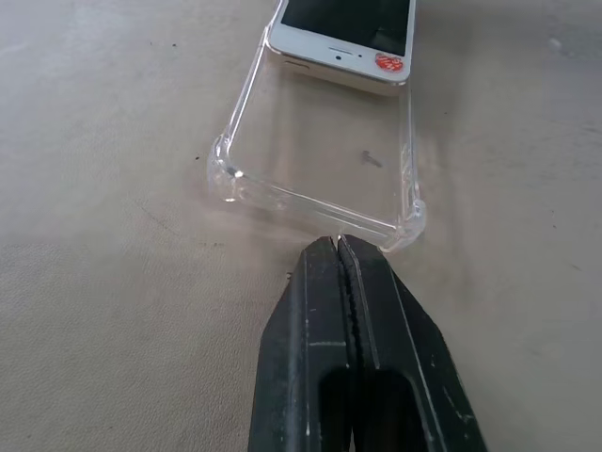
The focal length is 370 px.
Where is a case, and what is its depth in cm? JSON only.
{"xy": [312, 150], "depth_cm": 11.9}
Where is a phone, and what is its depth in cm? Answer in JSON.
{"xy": [354, 42], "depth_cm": 13.4}
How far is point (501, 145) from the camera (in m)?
0.135
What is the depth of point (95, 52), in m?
0.131
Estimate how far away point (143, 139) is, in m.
0.113
